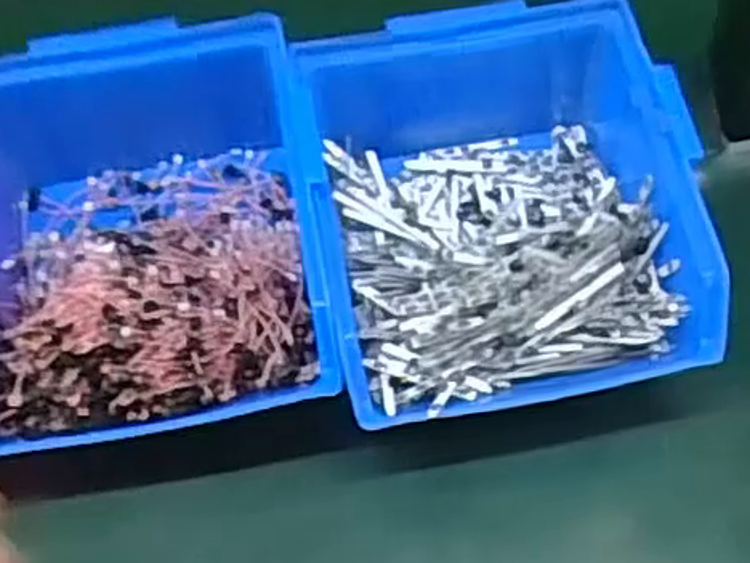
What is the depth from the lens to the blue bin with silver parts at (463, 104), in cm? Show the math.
Edges: (480, 6), (552, 402)
Actual size across the line of sight ≈ 14.3 cm
Size in the image = √((552 − 480)² + (402 − 6)²) = 402 px
Focal length ≈ 1020 px
Depth = focal length × actual size ÷ size in the image = 1020 × 14.3 ÷ 402 = 36.3 cm
